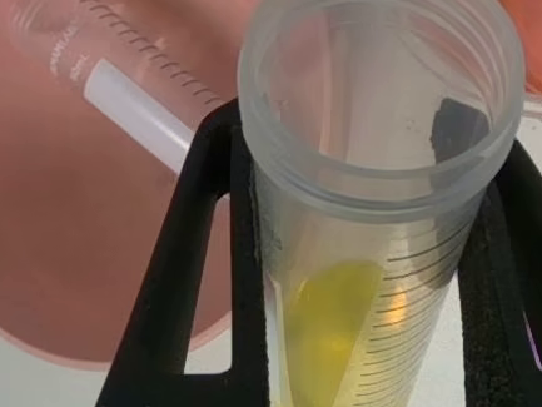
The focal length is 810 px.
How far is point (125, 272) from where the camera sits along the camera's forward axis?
0.922ft

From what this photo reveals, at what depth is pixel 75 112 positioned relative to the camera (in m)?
0.30

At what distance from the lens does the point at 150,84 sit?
25.3 cm

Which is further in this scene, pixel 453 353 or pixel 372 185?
pixel 453 353

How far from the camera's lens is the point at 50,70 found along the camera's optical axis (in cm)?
29.2

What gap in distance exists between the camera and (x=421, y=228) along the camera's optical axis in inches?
3.96

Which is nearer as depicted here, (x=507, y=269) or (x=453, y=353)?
(x=507, y=269)

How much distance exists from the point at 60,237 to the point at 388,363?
6.95 inches

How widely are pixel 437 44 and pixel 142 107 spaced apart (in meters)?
0.15

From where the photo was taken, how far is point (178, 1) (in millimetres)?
284

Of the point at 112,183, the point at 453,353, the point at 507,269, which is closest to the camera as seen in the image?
the point at 507,269

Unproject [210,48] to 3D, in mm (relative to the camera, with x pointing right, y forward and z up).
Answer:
(-21, 286, 56)

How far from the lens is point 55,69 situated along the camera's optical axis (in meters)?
0.26

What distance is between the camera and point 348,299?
11.6cm

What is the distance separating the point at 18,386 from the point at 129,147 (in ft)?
0.40

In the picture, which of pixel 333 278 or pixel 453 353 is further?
pixel 453 353

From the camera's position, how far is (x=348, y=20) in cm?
11.4

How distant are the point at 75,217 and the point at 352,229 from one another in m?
0.21

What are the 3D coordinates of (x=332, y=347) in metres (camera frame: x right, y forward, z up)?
(0.010, 0.131, -0.023)

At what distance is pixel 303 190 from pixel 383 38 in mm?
31

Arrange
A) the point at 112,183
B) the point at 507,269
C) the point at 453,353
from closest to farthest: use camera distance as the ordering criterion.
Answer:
1. the point at 507,269
2. the point at 453,353
3. the point at 112,183

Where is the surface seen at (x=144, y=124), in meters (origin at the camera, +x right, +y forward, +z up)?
(-0.040, 0.254, 0.025)

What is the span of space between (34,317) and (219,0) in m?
0.12
